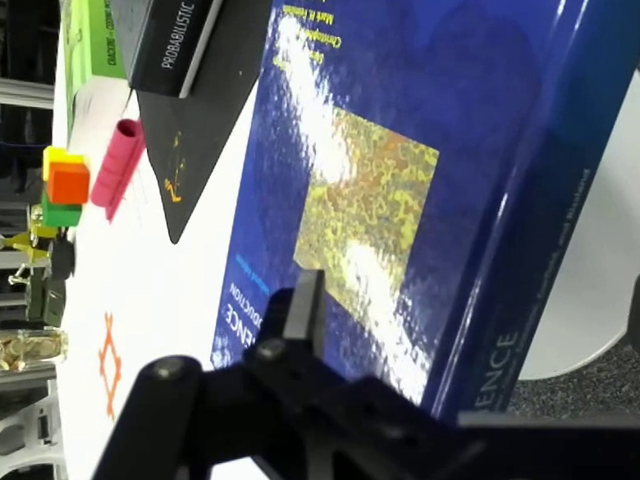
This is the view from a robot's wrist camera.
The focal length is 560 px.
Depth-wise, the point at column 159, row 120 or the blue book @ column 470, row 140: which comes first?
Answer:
Looks like the blue book @ column 470, row 140.
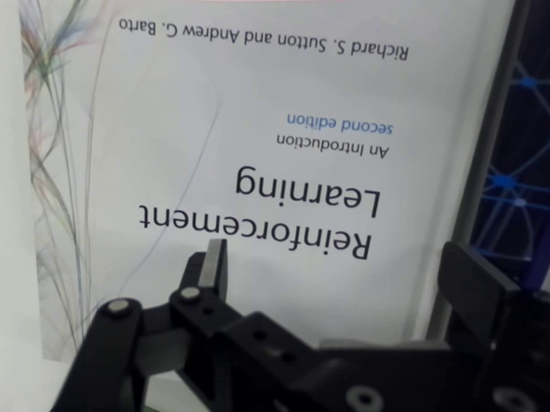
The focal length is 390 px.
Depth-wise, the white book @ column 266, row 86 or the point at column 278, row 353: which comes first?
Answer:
Looks like the point at column 278, row 353.
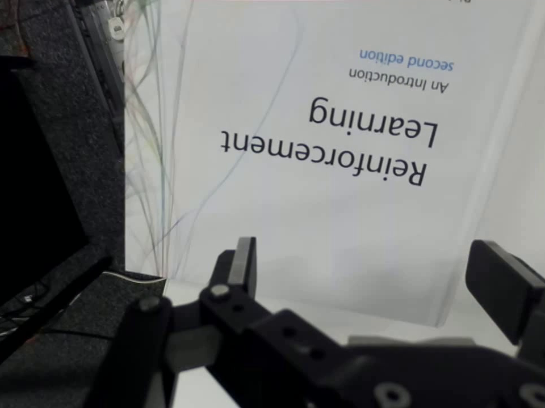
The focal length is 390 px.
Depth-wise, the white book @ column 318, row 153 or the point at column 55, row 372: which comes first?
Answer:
Looks like the white book @ column 318, row 153.
